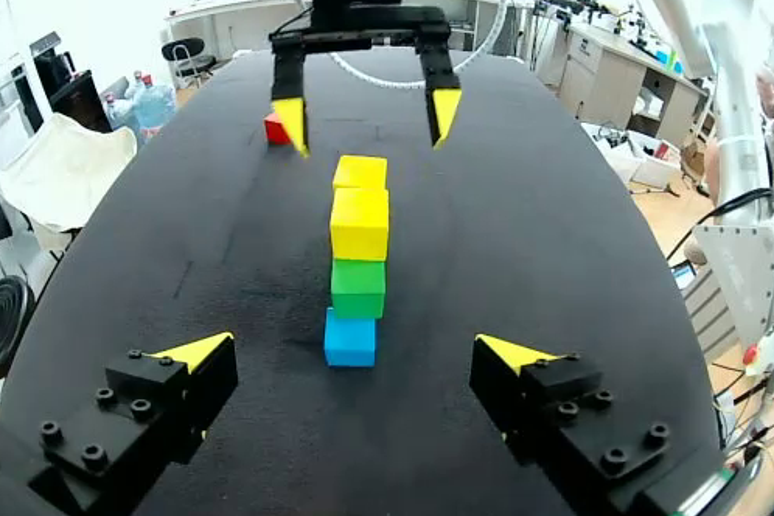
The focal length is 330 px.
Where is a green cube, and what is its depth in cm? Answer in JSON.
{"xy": [356, 282], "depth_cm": 18.4}
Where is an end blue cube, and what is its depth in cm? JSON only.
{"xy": [348, 338], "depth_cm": 18.8}
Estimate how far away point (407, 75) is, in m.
0.548
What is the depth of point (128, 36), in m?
1.825
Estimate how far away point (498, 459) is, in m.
0.150
